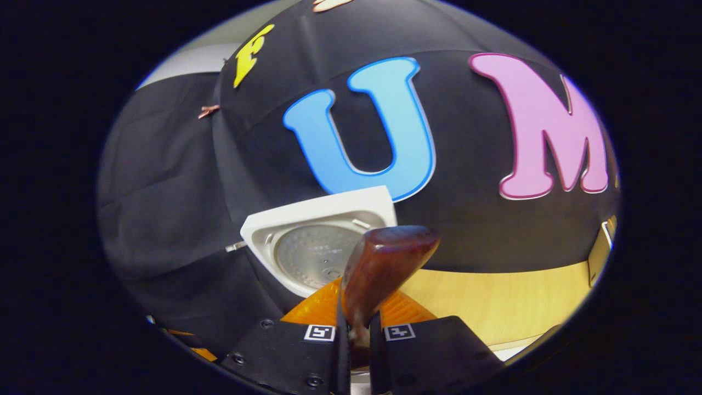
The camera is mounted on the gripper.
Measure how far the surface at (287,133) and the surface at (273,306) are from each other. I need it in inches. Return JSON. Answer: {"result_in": 37.6}
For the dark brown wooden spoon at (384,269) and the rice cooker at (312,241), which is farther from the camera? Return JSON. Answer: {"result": "rice cooker"}
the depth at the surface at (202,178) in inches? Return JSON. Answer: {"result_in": 19.3}
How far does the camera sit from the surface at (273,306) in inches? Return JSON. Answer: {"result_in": 29.2}
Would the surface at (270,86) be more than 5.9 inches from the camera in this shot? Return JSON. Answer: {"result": true}
